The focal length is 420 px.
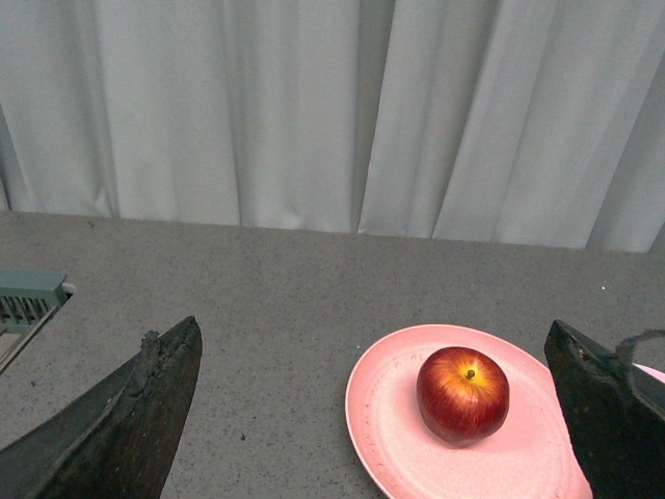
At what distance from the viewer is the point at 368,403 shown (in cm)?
40.0

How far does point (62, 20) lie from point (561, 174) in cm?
74.8

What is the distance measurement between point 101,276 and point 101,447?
1.899 ft

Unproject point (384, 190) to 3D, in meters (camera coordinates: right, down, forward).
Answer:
(0.084, -0.103, 0.653)

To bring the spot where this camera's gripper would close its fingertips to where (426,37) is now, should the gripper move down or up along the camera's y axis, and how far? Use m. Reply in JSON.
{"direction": "up", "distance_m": 0.300}

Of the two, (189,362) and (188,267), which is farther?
(188,267)

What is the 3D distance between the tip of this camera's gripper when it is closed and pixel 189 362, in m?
0.043

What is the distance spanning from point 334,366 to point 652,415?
1.310ft

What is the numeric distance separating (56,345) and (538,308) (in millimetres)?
602

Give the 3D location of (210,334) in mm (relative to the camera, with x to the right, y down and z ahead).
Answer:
(-142, 91, 484)

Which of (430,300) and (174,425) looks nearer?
(174,425)

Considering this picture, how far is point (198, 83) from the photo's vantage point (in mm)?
577

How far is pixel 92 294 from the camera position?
535 millimetres

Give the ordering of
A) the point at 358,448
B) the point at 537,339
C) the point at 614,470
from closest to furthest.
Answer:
the point at 614,470, the point at 358,448, the point at 537,339

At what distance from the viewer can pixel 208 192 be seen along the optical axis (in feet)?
2.205

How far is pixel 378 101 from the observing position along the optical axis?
0.595 meters

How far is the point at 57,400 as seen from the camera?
0.400 m

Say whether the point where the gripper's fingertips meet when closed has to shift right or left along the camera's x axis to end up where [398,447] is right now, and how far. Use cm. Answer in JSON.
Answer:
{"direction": "right", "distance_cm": 4.9}

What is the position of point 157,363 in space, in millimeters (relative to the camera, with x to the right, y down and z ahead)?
(-34, 21, 79)

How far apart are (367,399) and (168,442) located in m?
0.341

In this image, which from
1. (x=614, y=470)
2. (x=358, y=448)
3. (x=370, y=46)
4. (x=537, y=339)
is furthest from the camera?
(x=370, y=46)

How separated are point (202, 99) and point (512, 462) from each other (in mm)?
577

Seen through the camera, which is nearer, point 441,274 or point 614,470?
point 614,470

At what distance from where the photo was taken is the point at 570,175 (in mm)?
635

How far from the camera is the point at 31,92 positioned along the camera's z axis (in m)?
0.590

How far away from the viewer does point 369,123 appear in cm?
61.5

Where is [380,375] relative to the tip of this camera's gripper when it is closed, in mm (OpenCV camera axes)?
(41, 105, 327)
